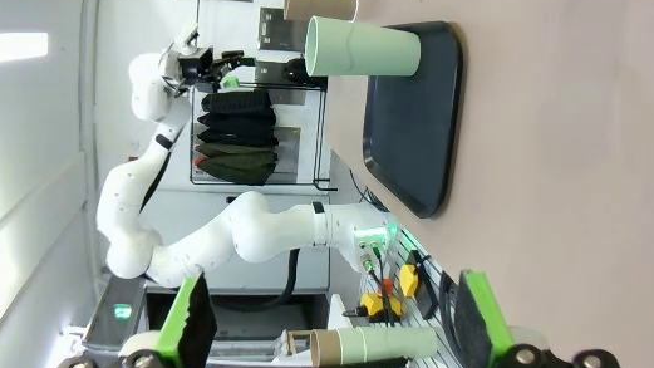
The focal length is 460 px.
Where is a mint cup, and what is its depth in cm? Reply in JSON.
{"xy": [340, 48], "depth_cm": 60.4}
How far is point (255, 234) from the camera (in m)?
1.018
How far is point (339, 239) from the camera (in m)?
1.107
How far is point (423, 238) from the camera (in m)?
0.621
